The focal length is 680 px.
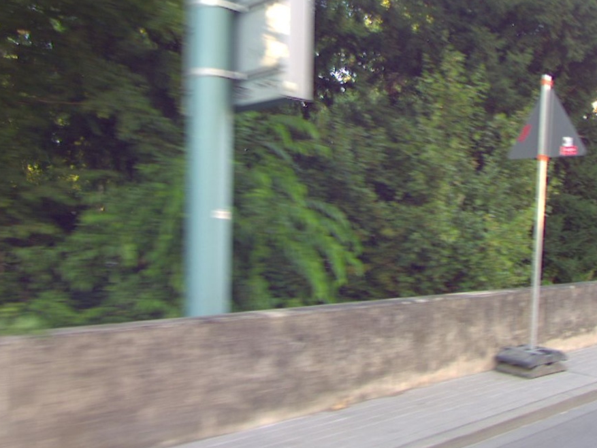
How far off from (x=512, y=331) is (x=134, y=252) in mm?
4106

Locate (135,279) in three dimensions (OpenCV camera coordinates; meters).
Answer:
(-1.54, 0.51, 6.29)

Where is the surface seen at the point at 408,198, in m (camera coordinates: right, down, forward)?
(1.41, -0.32, 8.91)

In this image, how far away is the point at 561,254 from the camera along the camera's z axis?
12.0m

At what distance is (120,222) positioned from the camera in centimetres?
649

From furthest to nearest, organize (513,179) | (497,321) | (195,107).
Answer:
(513,179) > (497,321) > (195,107)

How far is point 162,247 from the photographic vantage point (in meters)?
6.45

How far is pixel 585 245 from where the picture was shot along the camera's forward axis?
12074 millimetres

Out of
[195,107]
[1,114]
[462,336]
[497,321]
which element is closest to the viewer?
[195,107]

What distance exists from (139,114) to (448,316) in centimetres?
383

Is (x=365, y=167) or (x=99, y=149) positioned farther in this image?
(x=99, y=149)

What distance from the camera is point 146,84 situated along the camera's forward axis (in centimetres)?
779

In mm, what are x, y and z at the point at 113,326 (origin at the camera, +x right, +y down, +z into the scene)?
(-1783, 949, 6360)

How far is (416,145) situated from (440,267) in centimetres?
164

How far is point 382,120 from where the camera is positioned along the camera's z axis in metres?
10.1

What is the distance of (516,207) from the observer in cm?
982

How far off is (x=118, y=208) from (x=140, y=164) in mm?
530

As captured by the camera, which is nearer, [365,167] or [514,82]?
[365,167]

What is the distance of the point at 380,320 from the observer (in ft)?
19.2

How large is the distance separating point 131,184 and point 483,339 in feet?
12.9

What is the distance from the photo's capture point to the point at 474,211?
902cm

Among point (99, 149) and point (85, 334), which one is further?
point (99, 149)

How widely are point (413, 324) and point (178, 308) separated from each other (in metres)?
2.21
